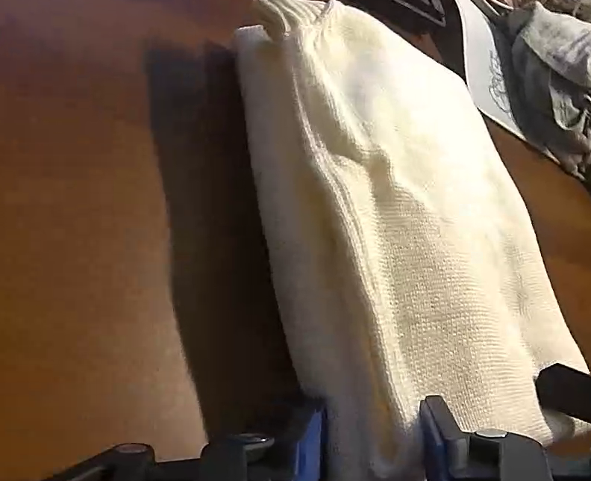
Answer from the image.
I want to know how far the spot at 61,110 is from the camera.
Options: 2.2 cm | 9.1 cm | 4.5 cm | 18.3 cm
18.3 cm
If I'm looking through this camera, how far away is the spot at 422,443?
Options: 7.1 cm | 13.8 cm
13.8 cm
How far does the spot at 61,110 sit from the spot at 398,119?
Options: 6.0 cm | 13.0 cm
13.0 cm
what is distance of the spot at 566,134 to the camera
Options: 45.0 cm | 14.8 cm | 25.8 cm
45.0 cm
